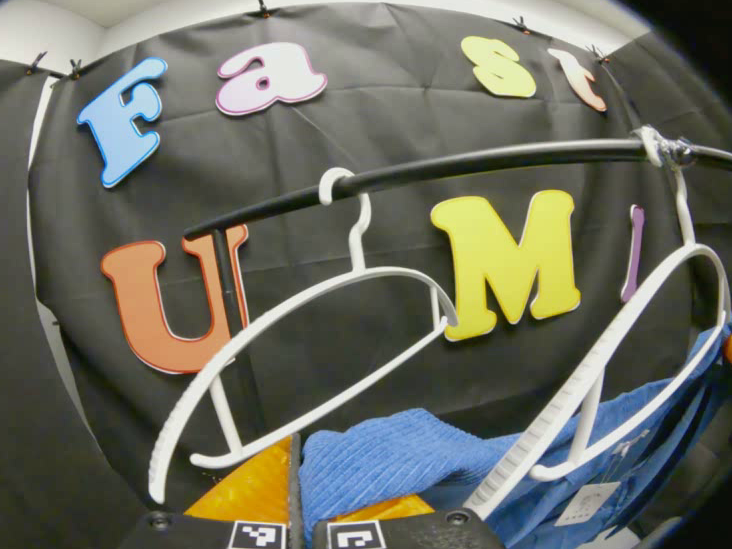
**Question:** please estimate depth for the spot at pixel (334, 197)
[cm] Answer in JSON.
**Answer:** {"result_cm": 23}

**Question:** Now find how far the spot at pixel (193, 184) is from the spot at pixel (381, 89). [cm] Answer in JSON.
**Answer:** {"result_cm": 41}

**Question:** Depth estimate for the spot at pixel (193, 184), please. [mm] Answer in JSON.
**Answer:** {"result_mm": 483}

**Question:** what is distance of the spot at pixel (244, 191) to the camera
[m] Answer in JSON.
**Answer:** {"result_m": 0.50}

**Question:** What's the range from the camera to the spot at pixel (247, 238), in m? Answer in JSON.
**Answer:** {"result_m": 0.50}

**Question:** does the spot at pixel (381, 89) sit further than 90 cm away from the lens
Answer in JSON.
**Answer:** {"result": false}

